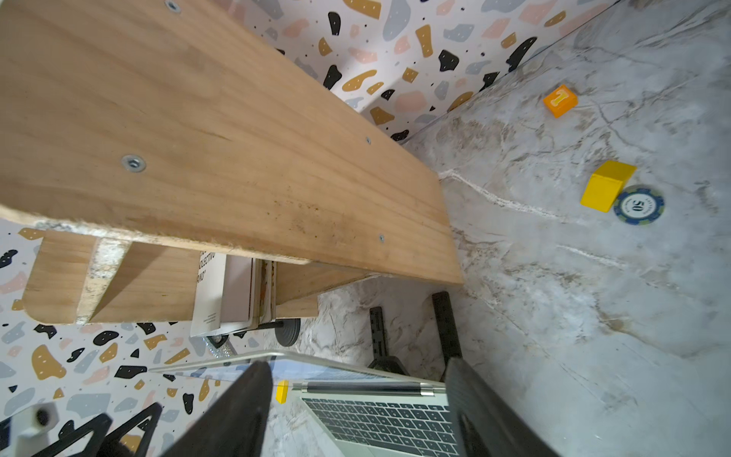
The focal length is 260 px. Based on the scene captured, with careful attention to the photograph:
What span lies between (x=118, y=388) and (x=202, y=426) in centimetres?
83.5

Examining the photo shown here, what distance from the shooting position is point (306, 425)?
0.611 meters

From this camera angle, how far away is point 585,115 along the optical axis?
35.1cm

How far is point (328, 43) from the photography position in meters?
0.397

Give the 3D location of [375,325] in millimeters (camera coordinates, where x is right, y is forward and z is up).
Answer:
(30, 516, -186)

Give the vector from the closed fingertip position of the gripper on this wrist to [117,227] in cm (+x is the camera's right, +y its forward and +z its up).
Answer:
(-12.0, 3.1, 5.0)

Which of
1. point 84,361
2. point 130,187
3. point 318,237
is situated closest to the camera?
point 130,187

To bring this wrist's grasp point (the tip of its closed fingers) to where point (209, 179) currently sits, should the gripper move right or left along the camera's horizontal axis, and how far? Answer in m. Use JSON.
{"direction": "left", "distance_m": 0.099}

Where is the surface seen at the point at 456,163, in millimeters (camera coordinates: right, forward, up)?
(177, 472, 109)

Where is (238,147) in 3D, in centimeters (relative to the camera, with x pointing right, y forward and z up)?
(-9.0, 18.9, 5.5)

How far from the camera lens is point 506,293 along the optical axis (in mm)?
374

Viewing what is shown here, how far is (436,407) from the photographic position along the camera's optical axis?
28.3 centimetres

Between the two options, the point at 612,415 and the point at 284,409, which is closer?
the point at 612,415

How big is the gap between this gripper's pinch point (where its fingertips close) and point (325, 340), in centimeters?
57.1

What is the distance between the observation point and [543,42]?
1.350 ft

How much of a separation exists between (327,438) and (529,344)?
0.465 meters

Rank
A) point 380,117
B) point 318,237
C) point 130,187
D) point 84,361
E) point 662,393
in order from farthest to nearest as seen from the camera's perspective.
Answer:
point 84,361
point 380,117
point 662,393
point 318,237
point 130,187

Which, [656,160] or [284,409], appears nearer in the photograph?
[656,160]

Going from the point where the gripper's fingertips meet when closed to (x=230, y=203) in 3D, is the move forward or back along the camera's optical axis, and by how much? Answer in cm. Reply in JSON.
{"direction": "forward", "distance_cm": 7.7}

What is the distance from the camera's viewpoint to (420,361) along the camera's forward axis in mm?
444

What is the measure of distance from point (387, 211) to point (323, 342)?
0.438 m

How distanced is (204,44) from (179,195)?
0.120 m

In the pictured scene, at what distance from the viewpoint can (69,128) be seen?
124 millimetres

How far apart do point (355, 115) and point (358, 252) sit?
0.175 meters

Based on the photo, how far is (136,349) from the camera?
655mm

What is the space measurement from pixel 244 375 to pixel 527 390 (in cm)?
39.4

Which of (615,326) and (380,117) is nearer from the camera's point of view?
(615,326)
